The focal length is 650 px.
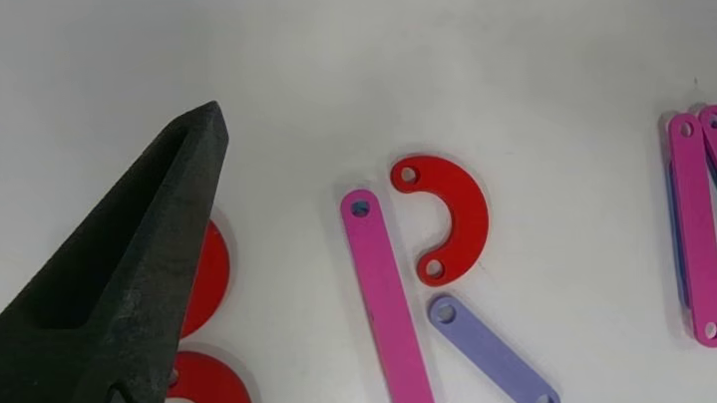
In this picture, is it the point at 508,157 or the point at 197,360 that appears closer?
the point at 197,360

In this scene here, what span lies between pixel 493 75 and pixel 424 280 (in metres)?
0.119

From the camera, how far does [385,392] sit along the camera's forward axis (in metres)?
0.334

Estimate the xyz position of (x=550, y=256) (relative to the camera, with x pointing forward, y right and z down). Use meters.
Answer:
(0.344, 0.105, 0.030)

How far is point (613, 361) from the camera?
0.344 meters

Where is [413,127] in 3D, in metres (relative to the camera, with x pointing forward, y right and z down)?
(0.343, 0.030, -0.040)

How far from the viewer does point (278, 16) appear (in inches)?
13.43

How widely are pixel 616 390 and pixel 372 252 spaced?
15.4 centimetres

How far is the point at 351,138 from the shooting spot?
0.340 meters

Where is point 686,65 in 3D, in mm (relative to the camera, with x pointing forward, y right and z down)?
(358, 196, -81)

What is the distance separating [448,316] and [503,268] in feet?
0.128

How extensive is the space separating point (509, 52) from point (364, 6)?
84 millimetres

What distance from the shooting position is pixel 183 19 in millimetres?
338

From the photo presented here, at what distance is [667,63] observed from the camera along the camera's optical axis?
1.173 ft

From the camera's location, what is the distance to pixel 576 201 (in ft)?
1.140

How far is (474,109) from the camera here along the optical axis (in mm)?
346

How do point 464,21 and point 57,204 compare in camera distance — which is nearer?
point 57,204

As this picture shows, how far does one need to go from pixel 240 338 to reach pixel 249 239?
48mm

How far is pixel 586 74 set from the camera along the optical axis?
13.90 inches

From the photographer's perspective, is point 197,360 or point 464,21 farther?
point 464,21

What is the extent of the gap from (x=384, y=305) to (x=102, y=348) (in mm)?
251
